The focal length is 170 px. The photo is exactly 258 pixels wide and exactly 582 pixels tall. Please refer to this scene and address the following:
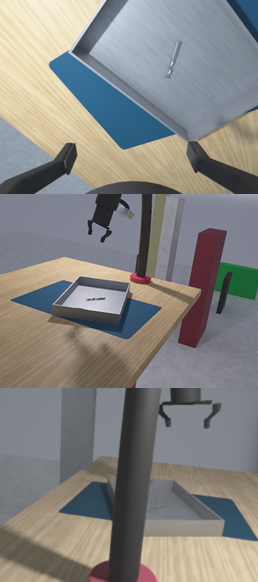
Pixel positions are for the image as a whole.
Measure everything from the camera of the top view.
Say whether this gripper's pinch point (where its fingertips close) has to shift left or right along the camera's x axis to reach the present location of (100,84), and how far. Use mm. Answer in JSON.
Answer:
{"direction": "left", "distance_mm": 56}

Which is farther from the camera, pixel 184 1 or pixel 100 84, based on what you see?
pixel 100 84

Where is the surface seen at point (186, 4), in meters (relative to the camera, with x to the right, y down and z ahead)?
(0.080, -0.130, 0.230)

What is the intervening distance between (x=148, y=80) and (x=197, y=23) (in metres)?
0.119

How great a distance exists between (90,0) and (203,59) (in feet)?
0.656

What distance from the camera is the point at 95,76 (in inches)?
12.37

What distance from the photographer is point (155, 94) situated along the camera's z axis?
321 millimetres

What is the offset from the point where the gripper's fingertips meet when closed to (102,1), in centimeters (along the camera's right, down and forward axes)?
(-3.5, -15.7, 9.6)

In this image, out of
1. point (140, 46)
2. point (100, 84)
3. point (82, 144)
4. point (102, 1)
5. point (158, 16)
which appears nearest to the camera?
point (102, 1)

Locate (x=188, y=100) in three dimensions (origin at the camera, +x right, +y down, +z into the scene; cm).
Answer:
(11.7, 0.7, 32.2)

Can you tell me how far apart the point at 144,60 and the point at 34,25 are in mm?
187

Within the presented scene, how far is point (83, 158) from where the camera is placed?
0.470 m

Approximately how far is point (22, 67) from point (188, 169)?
47.1cm

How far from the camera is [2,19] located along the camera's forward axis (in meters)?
0.270

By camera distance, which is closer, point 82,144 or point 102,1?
point 102,1

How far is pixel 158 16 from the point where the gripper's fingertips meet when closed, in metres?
0.204

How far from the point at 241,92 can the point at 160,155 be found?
0.244 meters

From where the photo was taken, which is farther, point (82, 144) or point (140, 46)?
point (82, 144)

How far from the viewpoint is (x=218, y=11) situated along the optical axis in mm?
231

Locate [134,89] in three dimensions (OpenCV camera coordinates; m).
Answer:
(0.011, -0.014, 0.319)

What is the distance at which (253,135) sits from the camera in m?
0.362

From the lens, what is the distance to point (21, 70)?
12.67 inches

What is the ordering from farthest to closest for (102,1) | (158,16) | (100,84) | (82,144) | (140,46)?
(82,144), (100,84), (140,46), (158,16), (102,1)

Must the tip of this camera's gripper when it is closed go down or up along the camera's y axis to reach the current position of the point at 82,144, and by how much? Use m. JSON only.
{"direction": "down", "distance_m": 0.089}

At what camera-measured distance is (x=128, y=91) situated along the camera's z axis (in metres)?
0.300

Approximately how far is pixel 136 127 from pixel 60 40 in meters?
0.237

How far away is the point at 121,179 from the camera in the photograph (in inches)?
20.31
